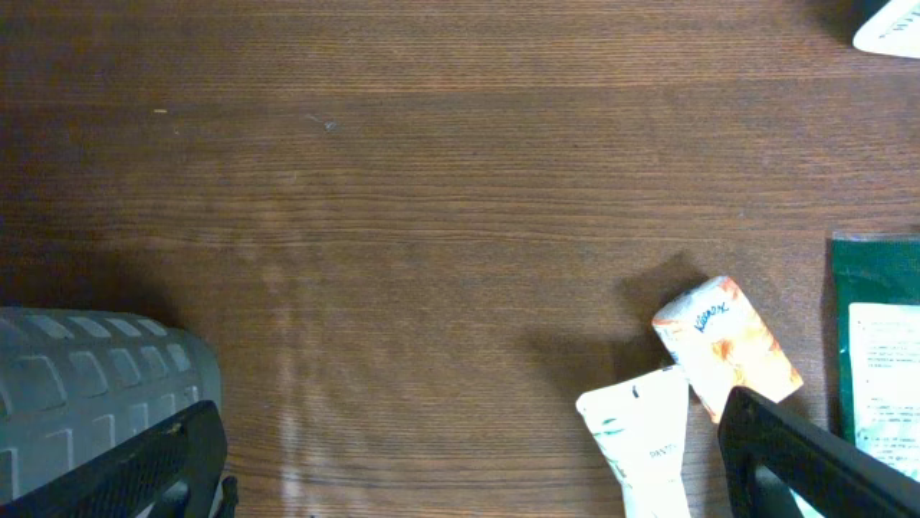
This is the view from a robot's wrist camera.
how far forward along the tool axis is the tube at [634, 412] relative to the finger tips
Approximately 130 millimetres
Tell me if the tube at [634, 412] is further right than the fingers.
Yes
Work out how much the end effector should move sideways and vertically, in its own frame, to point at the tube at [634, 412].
Right: 99 millimetres; down: 122 millimetres
